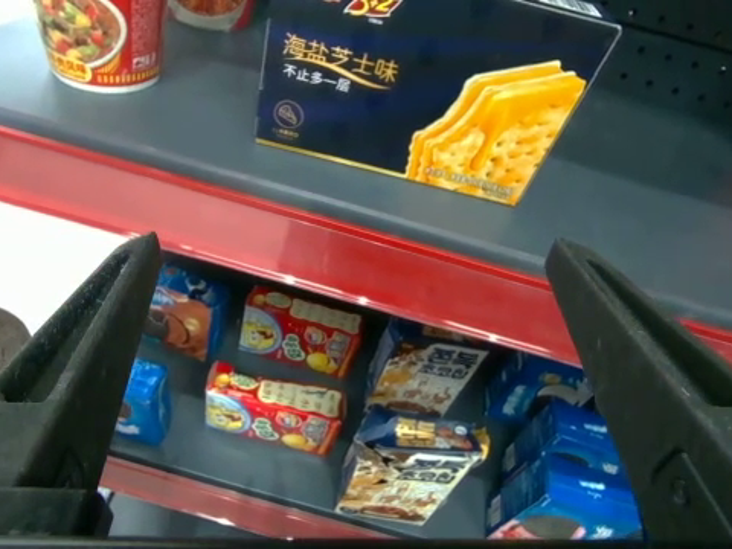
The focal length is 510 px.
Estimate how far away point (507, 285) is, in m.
0.252
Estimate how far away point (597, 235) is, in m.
0.284
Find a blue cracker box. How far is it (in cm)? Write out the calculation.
Position in the image: (424, 90)
Edge pixels: (262, 67), (576, 106)
Span in pixels = √((576 - 262)² + (106 - 67)²) = 316 px
Real span ≈ 15.1 cm
Depth = focal length · real span / span in pixels = 510 · 15.1 / 316 = 24.4 cm
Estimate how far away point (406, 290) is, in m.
0.256
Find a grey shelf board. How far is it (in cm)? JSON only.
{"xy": [654, 189], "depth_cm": 33.8}
